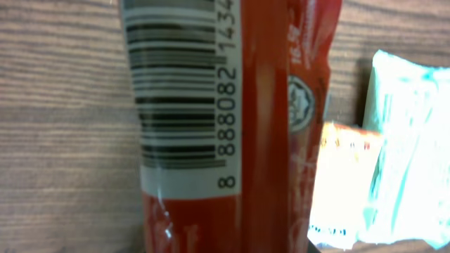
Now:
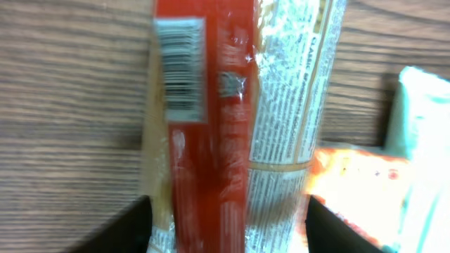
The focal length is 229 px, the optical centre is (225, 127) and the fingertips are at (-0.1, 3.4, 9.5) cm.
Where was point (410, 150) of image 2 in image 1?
[382, 125]
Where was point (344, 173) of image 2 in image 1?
[325, 145]
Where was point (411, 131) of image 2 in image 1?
[382, 109]
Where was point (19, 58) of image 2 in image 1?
[35, 51]
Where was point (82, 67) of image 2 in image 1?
[93, 57]
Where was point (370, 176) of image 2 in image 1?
[347, 147]
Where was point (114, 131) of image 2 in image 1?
[120, 115]
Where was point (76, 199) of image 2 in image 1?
[87, 178]
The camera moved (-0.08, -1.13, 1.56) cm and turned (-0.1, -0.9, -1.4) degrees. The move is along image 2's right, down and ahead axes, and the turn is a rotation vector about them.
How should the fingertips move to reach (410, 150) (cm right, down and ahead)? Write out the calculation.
Same point in image 1: (382, 125)
Lens distortion: small
With the camera's turn undone = (382, 125) rotated by (0.1, 0.9, 1.4) degrees = (387, 128)
Parallax in x = 387 - 410 = -23 px
Pixels from centre = 387 - 225 = 162 px
Depth = (focal length * move right - pixels from centre * move ahead) / parallax = (229 * (-0.08) - 162 * 1.56) / (-23) = (-18.32 - 252.72) / (-23) = -271.04 / (-23) = 11.8 cm
Right of the camera: about 9.7 cm
Down from the camera: about 1.2 cm
Offset = (right, down, depth) - fingertips = (9.7, 1.2, 11.8) - (-0.1, 3.4, 9.5) = (9.8, -2.2, 2.3) cm
Would the fingertips close on that exact spot? no
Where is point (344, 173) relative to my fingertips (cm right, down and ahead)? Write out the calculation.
Same point in image 1: (325, 145)
Lens distortion: small
With the camera's turn undone = (325, 145) rotated by (0.1, 0.9, 1.4) degrees = (329, 147)
Parallax in y = 147 - 173 = -26 px
Pixels from centre = 147 - 127 = 20 px
Depth = (focal length * move down - pixels from centre * move ahead) / parallax = (229 * (-1.13) - 20 * 1.56) / (-26) = (-258.77 - 31.2) / (-26) = -289.97 / (-26) = 11.2 cm
Right of the camera = (x - centre x) * depth / focal length = (344 - 225) * 11.2 / 229 = 5.8 cm
Down from the camera = (y - centre y) * depth / focal length = (173 - 127) * 11.2 / 229 = 2.2 cm
Offset = (right, down, depth) - fingertips = (5.8, 2.2, 11.2) - (-0.1, 3.4, 9.5) = (5.9, -1.2, 1.7) cm
Would the fingertips close on that exact spot? no
